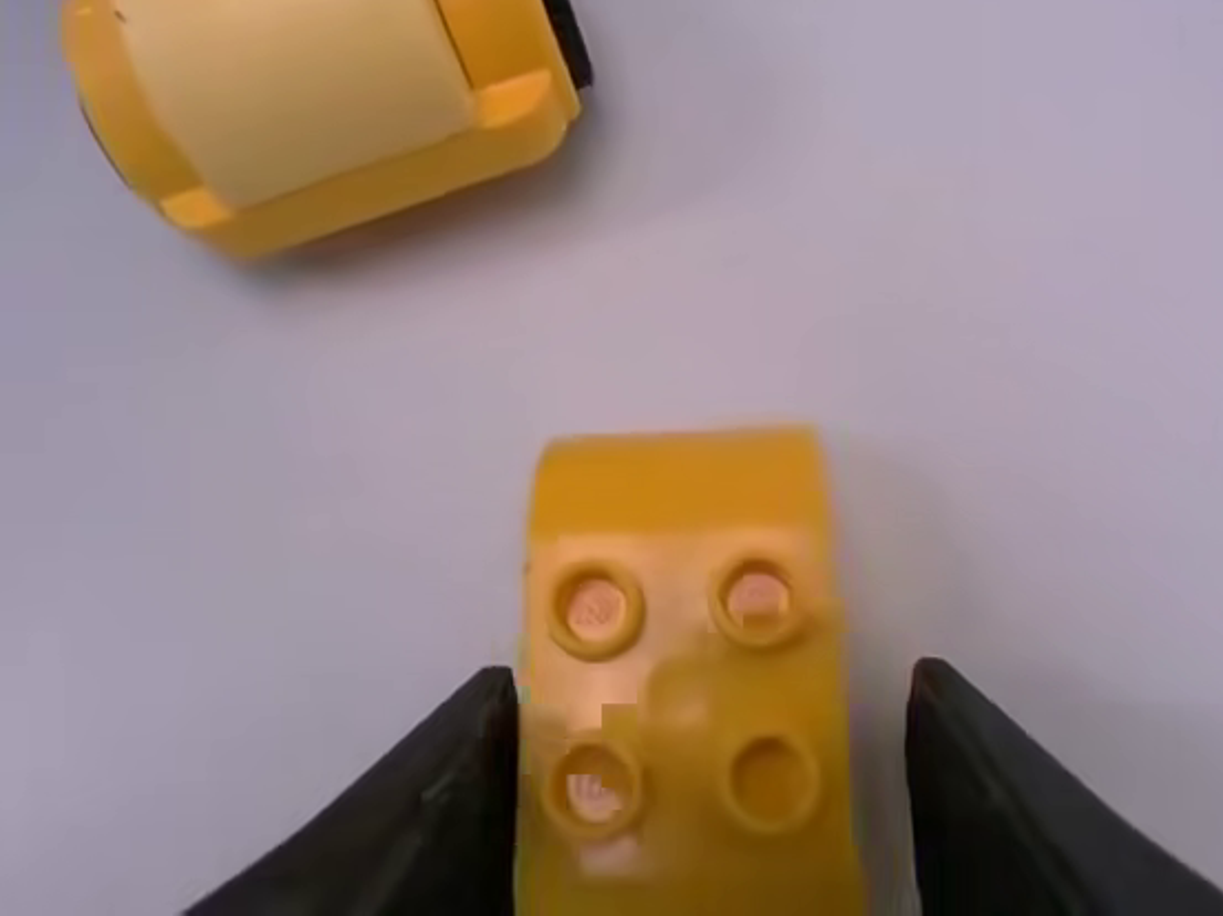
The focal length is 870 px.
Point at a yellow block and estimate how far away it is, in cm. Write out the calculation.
Position in the image: (680, 715)
Edge pixels: (520, 671), (845, 671)
Apparent span = 845 - 520 = 325 px
Real span ≈ 3.1 cm
Distance = focal length × real span / apparent span = 870 × 3.1 / 325 = 8.3 cm
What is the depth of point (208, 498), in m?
0.116
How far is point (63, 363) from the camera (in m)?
0.124
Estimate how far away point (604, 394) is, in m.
0.118
